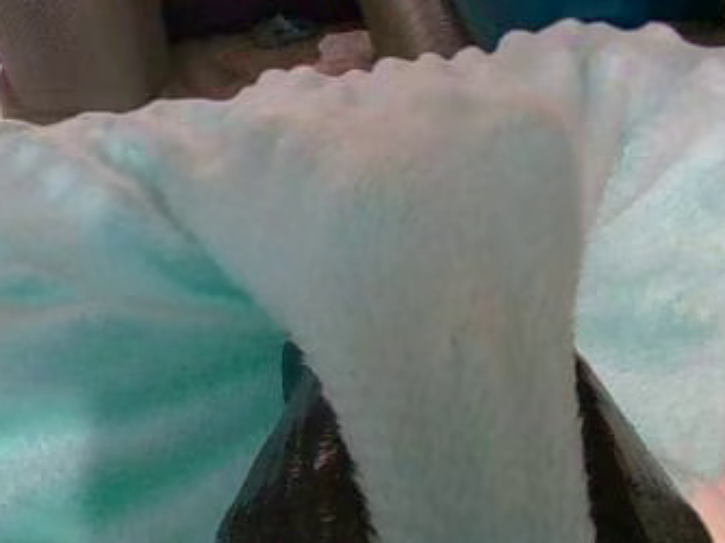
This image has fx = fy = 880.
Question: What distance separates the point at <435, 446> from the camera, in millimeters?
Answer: 64 mm

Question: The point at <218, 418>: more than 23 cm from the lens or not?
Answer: no

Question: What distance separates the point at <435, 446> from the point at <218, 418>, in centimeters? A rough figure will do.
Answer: 5 cm

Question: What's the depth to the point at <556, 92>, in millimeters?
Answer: 127 mm

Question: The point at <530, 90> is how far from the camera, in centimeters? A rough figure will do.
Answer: 13 cm

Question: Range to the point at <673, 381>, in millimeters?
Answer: 126 mm

